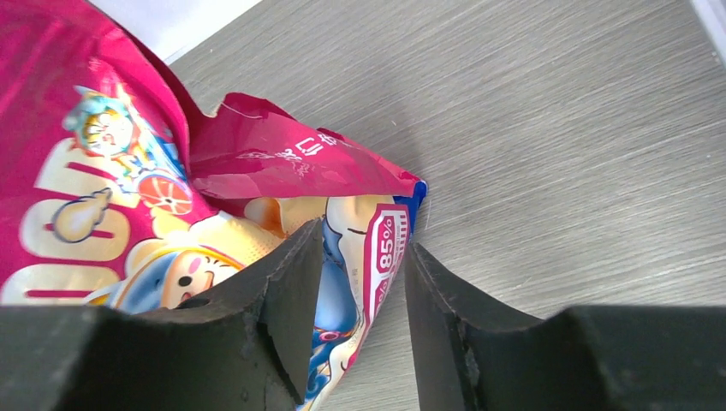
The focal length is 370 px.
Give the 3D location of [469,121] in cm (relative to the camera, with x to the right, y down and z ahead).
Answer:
(9.4, -7.7, 33.4)

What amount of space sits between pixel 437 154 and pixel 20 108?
0.290m

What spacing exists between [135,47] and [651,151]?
0.331 m

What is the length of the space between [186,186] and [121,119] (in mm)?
31

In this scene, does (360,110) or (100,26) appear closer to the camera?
(100,26)

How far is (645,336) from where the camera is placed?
33mm

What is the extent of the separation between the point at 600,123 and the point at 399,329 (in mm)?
244

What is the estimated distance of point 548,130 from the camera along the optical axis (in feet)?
1.007

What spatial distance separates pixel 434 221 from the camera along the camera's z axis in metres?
0.339

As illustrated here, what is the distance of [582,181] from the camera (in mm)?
294

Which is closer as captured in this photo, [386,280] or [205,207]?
[205,207]

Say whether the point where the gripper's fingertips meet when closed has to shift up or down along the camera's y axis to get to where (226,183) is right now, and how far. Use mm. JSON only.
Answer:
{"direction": "up", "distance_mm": 27}

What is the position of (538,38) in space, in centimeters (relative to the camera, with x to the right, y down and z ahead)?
(14.9, -14.4, 31.6)

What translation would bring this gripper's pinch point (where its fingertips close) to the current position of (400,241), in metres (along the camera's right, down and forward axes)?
(0.030, 0.011, 0.139)

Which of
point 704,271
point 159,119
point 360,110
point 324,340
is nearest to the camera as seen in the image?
point 159,119

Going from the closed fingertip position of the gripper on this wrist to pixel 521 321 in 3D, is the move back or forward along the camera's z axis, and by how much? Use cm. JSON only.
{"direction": "back", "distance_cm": 7.7}

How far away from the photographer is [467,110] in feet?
1.101

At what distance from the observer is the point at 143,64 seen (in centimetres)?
12.1

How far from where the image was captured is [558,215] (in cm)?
29.9

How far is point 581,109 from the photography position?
0.978ft

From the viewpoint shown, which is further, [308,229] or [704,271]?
[704,271]

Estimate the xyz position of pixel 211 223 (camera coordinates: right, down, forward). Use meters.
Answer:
(-0.062, 0.007, 0.149)

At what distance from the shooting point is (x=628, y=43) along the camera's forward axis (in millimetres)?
289

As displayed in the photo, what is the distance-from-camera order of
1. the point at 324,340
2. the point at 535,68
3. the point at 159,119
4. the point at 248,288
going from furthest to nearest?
the point at 535,68
the point at 324,340
the point at 159,119
the point at 248,288

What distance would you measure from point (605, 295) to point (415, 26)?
0.291m

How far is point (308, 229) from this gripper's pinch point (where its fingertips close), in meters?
0.023
